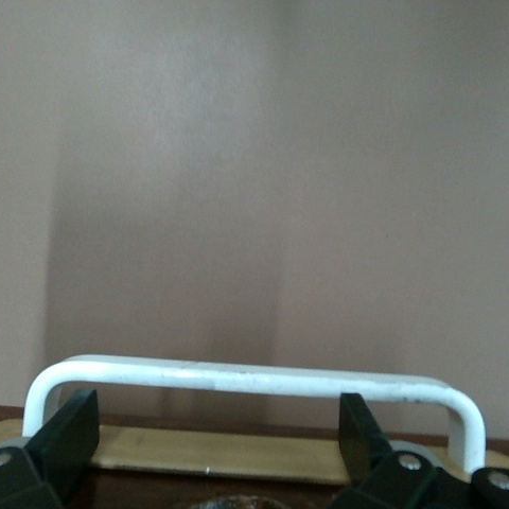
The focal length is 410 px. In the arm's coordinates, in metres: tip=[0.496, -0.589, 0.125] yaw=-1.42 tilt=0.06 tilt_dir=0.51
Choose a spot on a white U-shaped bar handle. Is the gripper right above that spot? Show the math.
White U-shaped bar handle: at (252, 376)
Spot straight below the gripper: (234, 337)
Error right in the picture ~ 0.014 m
Error up in the picture ~ 0.020 m, ignoring height (the point only appears below the landing spot because of the viewpoint)
Picture right, in the arm's axes = (cos(yaw), sin(yaw)) = (cos(-1.42), sin(-1.42)) = (0.150, -0.989)
Picture up, in the arm's axes = (-sin(yaw), cos(yaw)) = (0.989, 0.150)
Move = error right * picture right + error up * picture up = 0.014 * (0.150, -0.989) + 0.020 * (0.989, 0.150) = (0.022, -0.011) m
Target = tip + move = (0.496, -0.589) + (0.022, -0.011) = (0.518, -0.600) m
Length of the move = sqrt(0.022**2 + (-0.011)**2) = 0.025 m
Lined up (within 0.02 m)? 0.025 >= 0.02, so no
